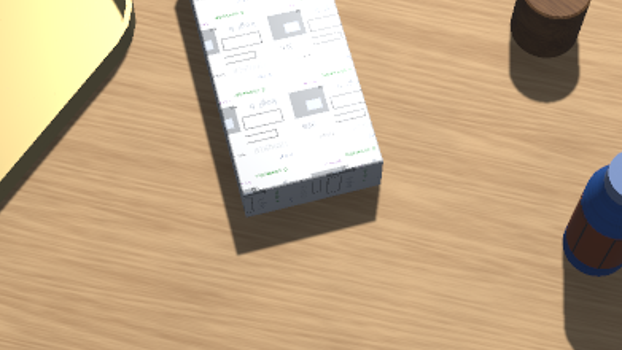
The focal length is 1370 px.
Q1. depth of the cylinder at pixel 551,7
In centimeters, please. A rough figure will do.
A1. ~86 cm

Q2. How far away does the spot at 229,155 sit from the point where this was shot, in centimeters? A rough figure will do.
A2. ~89 cm

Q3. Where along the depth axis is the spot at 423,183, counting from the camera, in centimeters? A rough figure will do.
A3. ~88 cm

